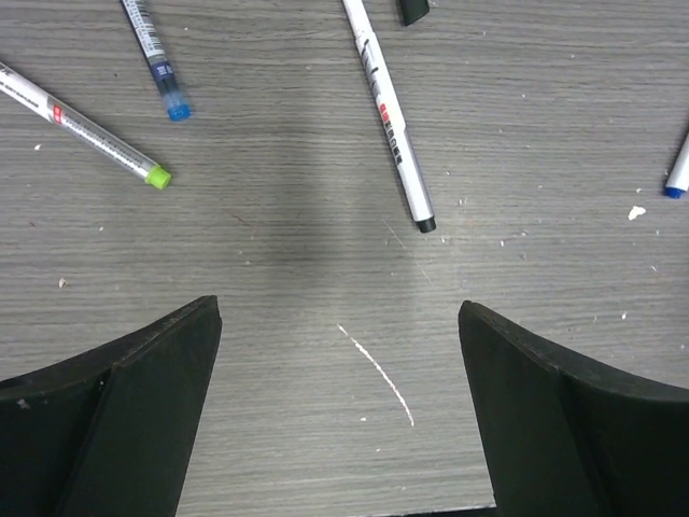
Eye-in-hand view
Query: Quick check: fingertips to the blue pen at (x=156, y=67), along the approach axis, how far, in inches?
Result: 4
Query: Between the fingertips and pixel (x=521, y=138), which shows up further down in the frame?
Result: the fingertips
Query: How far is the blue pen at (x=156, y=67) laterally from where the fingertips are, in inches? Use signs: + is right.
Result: -3
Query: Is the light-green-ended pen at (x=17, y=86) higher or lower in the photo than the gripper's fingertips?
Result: higher
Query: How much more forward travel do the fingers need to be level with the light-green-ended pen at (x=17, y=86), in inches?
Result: 4
